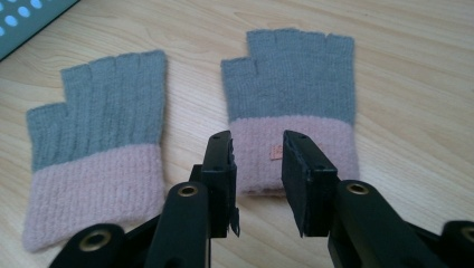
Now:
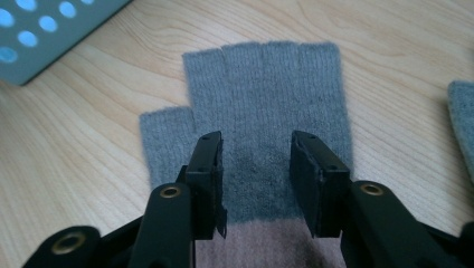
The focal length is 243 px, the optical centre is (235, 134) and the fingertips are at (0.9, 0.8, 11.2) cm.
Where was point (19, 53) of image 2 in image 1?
out of view
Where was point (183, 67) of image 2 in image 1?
[61, 79]
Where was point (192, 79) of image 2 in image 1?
[67, 85]
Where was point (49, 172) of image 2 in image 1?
out of view
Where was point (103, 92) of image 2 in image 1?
[3, 105]
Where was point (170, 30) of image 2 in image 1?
[56, 57]
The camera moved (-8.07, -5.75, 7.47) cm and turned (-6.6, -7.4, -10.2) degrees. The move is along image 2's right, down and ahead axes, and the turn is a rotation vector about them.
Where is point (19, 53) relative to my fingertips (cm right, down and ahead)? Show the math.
Match in image 1: out of view, so can't triangulate
Depth by eye ≈ 14.7 cm
Right of the camera ≈ -13.2 cm
Down from the camera ≈ -5.0 cm
From the fingertips = (right, down, depth) - fingertips = (-13.2, -5.0, 14.7) - (0.9, 0.8, 11.2) = (-14.1, -5.8, 3.5) cm
Between the fingers? no
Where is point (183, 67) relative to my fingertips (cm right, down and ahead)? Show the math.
Match in image 1: (61, 79)
Lens distortion: small
Corrected for the turn = (61, 79) rotated by (6.6, 7.4, 10.2) degrees = (113, 28)
Disparity in x = 113 - 183 = -70 px
Pixels from centre = 113 - 235 = -122 px
Depth = (focal length * move right - pixels from centre * move ahead) / disparity = (243 * (-8.07) - (-122) * 7.47) / (-70) = (-1961.01 - (-911.34)) / (-70) = -1049.67 / (-70) = 15.0 cm
Right of the camera = (x - centre x) * depth / focal length = (183 - 235) * 15.0 / 243 = -3.2 cm
Down from the camera = (y - centre y) * depth / focal length = (67 - 134) * 15.0 / 243 = -4.1 cm
From the fingertips = (right, down, depth) - fingertips = (-3.2, -4.1, 15.0) - (0.9, 0.8, 11.2) = (-4.1, -4.9, 3.8) cm
Between the fingers? no
